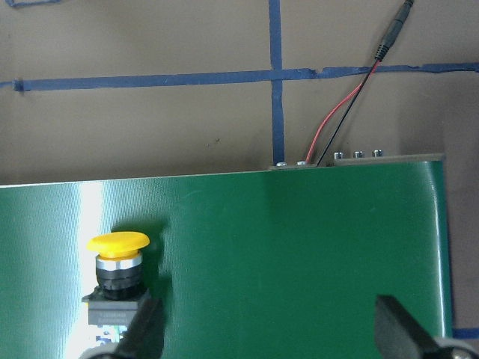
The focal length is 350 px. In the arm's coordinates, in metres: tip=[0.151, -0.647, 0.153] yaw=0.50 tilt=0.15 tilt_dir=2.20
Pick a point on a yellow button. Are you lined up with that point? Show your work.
Yellow button: at (116, 277)
Going straight down, the gripper lands at: (261, 270)
Error right in the image ≈ -0.098 m
Error up in the image ≈ 0.000 m
Image right, in the arm's axes = (cos(yaw), sin(yaw)) = (cos(0.50), sin(0.50)) = (0.878, 0.479)
Image up, in the arm's axes = (-sin(yaw), cos(yaw)) = (-0.479, 0.878)
Move = error right * image right + error up * image up = -0.098 * (0.878, 0.479) + 0.000 * (-0.479, 0.878) = (-0.086, -0.047) m
New position = tip + move = (0.151, -0.647) + (-0.086, -0.047) = (0.065, -0.694) m
Length of the move = sqrt((-0.086)^2 + (-0.047)^2) = 0.098 m
Lined up (within 0.02 m)? 0.098 >= 0.02, so no
